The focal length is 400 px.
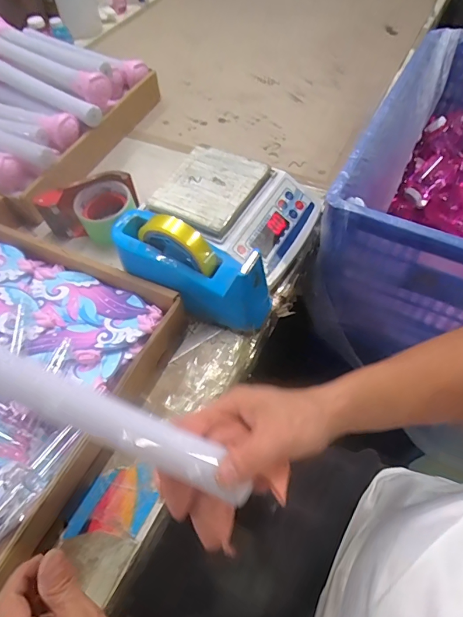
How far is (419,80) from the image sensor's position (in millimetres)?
654

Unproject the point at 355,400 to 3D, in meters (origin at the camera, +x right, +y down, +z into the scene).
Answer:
(0.101, 0.075, 0.323)

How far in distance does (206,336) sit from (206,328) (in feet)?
0.04

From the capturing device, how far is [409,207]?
726 mm

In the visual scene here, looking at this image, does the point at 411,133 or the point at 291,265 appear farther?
the point at 411,133

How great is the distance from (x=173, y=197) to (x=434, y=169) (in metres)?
0.49

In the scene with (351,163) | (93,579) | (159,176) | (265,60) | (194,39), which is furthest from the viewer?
(194,39)

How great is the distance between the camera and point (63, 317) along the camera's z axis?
1.595 feet

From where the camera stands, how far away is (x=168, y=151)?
70.9cm

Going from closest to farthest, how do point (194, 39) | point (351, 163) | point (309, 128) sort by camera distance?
point (351, 163) < point (309, 128) < point (194, 39)

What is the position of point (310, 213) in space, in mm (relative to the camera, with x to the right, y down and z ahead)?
(118, -141, 590)

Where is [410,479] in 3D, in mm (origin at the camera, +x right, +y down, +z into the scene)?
(204, 195, 452)

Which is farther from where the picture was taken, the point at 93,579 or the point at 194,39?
the point at 194,39

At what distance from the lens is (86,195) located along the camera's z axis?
0.61m

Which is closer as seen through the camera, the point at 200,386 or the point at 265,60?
the point at 200,386

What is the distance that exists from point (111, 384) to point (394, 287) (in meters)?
0.40

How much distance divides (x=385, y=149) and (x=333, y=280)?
207mm

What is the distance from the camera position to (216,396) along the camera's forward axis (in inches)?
18.26

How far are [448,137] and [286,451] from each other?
747 millimetres

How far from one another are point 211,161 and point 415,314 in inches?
14.84

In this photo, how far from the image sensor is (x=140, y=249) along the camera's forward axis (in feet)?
1.57

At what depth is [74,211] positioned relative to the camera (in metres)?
0.59

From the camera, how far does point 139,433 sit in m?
0.26
